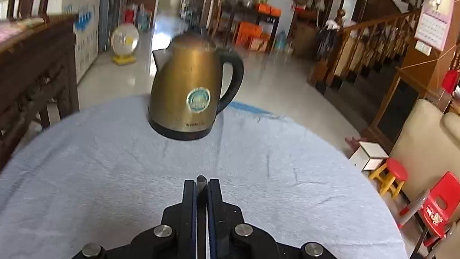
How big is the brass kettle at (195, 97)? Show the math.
True size ~ 22.0 cm
Opposite edges: (192, 139), (200, 35)
Size in the image = sqrt((200 - 192)**2 + (139 - 35)**2) = 104 px
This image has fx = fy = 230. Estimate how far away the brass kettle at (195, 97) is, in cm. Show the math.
Depth = focal length * true size / size in the image = 230 * 22.0 / 104 = 48.7 cm
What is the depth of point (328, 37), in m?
2.459
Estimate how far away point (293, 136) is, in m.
0.589
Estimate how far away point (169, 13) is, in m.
4.204
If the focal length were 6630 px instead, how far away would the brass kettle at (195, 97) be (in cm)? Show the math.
Depth = focal length * true size / size in the image = 6630 * 22.0 / 104 = 1402.5 cm
